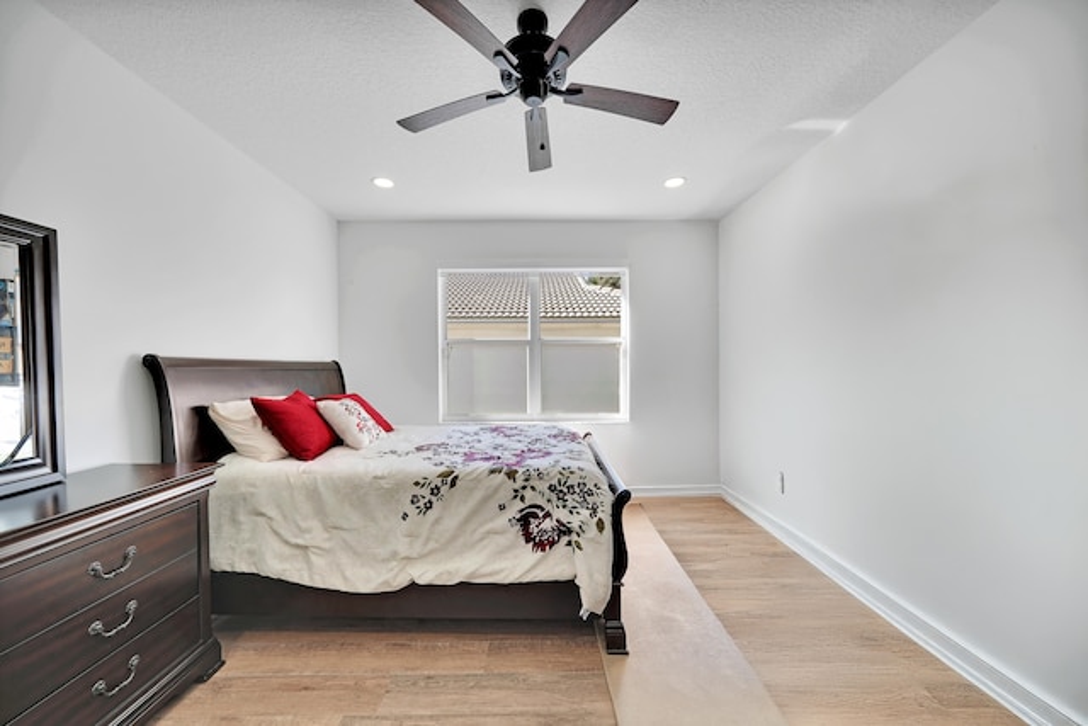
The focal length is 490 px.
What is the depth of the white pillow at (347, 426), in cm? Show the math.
Opposite edges: (323, 399), (369, 446)
Physical size ≈ 36.8 cm
Apparent size = √((369 - 323)² + (446 - 399)²) = 66 px
Depth = focal length × physical size / apparent size = 490 × 36.8 / 66 = 273.2 cm
